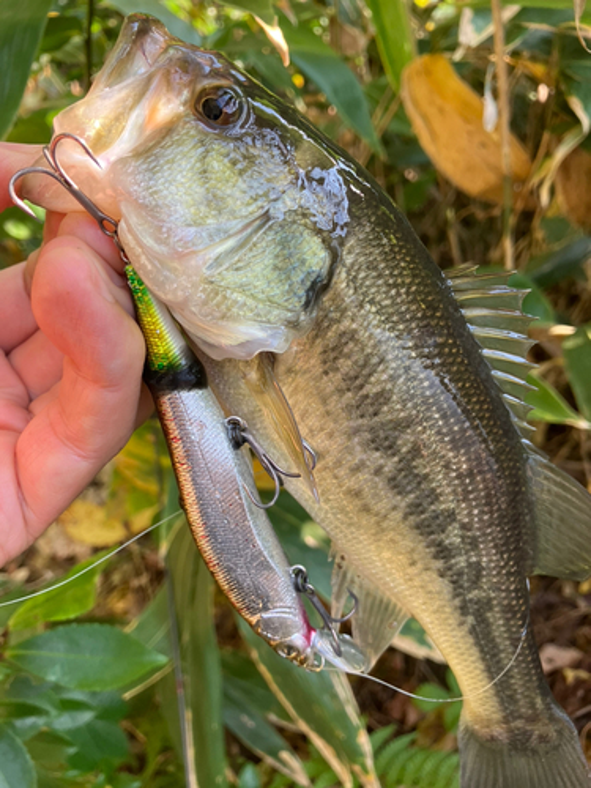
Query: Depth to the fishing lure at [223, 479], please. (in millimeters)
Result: Approximately 168 millimeters.
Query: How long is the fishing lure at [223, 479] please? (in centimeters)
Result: Approximately 13.9 centimeters.
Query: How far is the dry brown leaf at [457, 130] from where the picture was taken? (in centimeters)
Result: Approximately 32.7 centimeters.
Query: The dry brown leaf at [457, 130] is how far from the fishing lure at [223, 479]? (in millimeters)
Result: Approximately 231 millimeters.
